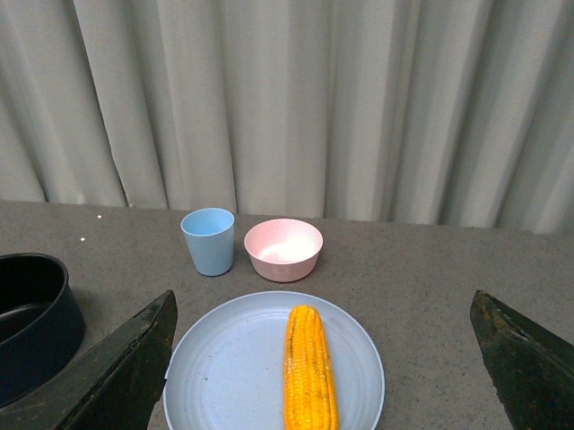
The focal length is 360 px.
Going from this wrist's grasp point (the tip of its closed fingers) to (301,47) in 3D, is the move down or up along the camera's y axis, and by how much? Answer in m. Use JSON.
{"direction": "up", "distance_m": 0.284}

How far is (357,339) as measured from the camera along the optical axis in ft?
1.342

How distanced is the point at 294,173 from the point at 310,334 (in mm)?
340

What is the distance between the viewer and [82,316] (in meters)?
0.455

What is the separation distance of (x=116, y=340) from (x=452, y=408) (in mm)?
390

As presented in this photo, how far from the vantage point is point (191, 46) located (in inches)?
21.31

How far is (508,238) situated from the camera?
63.4cm

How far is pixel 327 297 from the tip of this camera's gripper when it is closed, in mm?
419

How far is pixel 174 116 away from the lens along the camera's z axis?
599mm

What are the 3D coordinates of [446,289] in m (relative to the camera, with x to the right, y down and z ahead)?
(0.231, 0.103, 0.517)

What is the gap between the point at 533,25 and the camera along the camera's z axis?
502mm

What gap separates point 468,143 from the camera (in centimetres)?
63.2

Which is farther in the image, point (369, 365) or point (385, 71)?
point (385, 71)

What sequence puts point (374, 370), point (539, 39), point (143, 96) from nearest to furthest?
point (374, 370) → point (539, 39) → point (143, 96)

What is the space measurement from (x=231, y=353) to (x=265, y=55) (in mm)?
435

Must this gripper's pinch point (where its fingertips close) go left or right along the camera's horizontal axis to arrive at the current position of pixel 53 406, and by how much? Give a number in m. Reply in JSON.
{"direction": "left", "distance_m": 0.048}

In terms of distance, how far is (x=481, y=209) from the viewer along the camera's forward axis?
662mm

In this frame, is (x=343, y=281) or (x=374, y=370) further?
(x=343, y=281)

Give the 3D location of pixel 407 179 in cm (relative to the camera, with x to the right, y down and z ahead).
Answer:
(22.8, -7.6, 67.8)

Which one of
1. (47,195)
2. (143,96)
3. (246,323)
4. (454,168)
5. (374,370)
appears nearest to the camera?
(374,370)

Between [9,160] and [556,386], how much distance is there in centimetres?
90.3

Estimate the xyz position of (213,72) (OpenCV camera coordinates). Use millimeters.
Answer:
(-118, -236, 569)

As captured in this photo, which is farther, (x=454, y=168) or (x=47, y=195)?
(x=47, y=195)

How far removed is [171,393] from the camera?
0.350m

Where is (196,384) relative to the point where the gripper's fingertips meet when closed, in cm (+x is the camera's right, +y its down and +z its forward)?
(-10.4, 15.3, 27.6)

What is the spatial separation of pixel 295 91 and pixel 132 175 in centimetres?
35.0

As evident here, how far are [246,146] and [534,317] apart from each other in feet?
1.684
